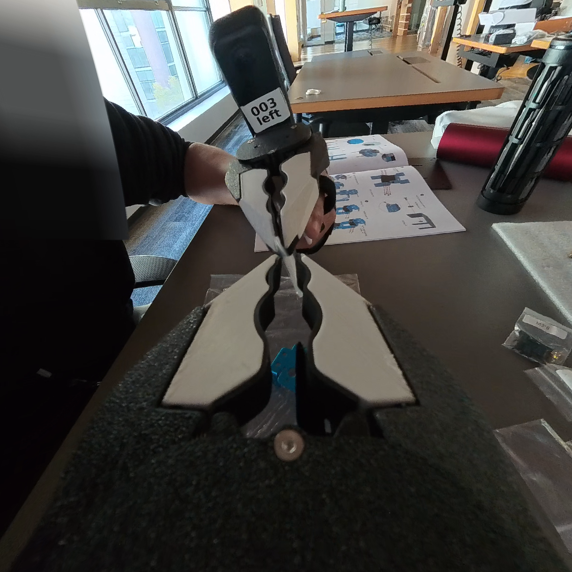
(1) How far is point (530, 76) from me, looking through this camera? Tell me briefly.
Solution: Approximately 222.1 centimetres.
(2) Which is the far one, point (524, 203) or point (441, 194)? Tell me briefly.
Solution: Looks like point (441, 194).
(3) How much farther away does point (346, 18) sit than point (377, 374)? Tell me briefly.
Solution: Around 266.2 centimetres, I think.
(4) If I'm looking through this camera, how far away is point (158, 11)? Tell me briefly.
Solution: Roughly 260.1 centimetres.
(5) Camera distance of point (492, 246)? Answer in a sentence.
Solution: I'd say 31.0 centimetres.
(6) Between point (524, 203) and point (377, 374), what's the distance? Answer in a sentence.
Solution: My estimate is 43.4 centimetres.
